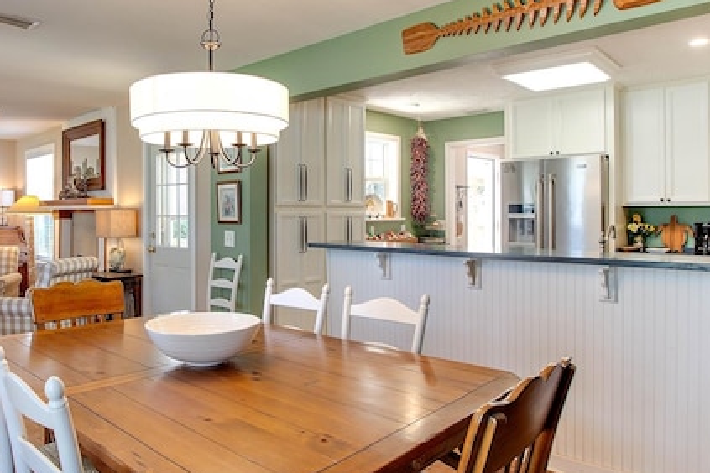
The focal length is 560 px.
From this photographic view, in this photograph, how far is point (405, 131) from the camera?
666 cm

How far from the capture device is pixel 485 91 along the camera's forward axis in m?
5.22

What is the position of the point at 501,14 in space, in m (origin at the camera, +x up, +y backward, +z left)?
(1.13, -2.90, -0.73)

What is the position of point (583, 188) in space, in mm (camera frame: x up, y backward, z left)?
(423, -5072, -1972)

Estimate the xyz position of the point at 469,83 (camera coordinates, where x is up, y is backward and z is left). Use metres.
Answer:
(1.33, -4.89, -0.97)

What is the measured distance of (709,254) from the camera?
5.03 metres

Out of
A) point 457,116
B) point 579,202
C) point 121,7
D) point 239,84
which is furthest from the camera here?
point 457,116

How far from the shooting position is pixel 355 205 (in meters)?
5.32

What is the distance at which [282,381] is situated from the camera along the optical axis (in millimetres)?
1769

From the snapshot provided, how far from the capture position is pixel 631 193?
523cm

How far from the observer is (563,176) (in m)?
5.18

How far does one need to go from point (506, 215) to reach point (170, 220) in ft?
10.7

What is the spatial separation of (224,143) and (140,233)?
3.79 m

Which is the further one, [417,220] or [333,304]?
[417,220]

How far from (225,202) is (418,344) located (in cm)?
287

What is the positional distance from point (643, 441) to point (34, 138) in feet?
27.1

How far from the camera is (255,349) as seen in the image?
219 cm

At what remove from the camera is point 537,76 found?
416 cm

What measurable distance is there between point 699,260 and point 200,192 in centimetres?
374

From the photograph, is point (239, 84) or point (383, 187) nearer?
point (239, 84)

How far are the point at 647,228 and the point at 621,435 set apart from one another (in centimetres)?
320

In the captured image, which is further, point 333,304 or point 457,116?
point 457,116

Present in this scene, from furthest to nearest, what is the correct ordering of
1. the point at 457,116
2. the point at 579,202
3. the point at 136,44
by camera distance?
the point at 457,116, the point at 579,202, the point at 136,44
